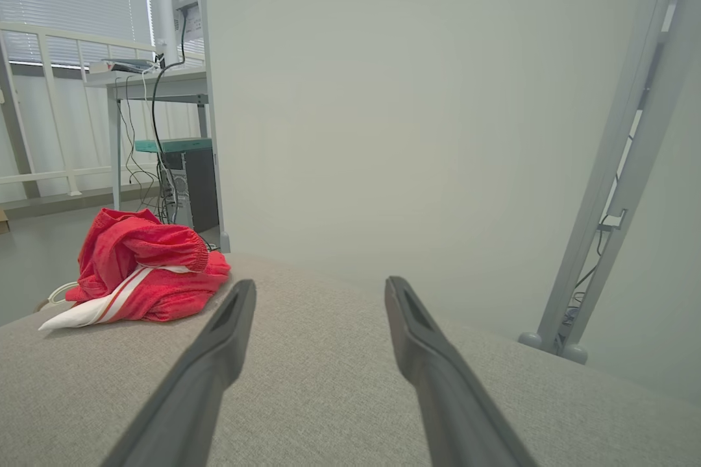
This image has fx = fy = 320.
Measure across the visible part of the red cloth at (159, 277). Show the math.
Physical size ≈ 17.1 cm
Endpoints: (83, 245), (208, 299)
Size in pixels = √((208 − 83)² + (299 − 245)²) = 136 px
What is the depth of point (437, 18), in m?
0.552
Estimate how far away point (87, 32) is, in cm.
181.4
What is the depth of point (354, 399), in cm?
27.7
